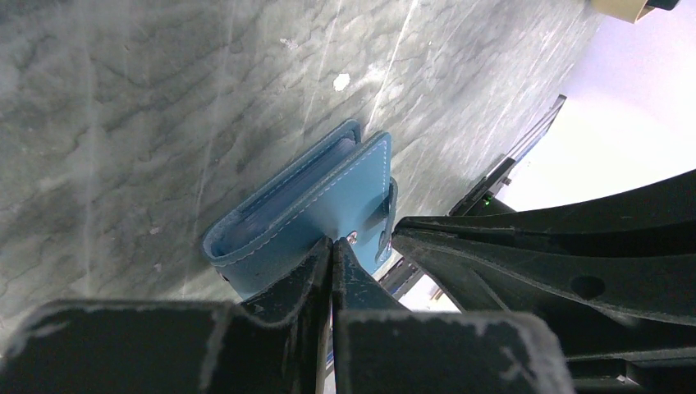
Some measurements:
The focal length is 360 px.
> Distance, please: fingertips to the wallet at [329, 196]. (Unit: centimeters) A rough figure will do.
3 cm
